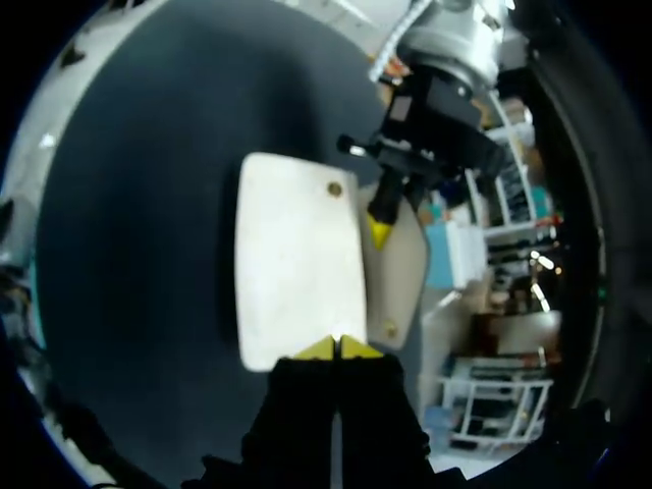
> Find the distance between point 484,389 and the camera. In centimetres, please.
About 212.5 cm.
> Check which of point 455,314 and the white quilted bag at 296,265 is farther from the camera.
Point 455,314.
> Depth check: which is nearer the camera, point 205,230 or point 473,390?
Point 205,230.
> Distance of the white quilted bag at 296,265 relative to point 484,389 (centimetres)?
About 351.9 cm.
